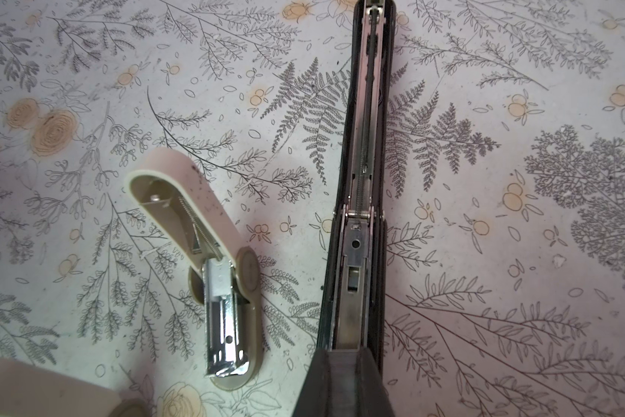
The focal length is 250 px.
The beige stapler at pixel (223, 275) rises 2.8 in from the work surface.
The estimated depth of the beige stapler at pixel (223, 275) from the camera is 5.1 in.
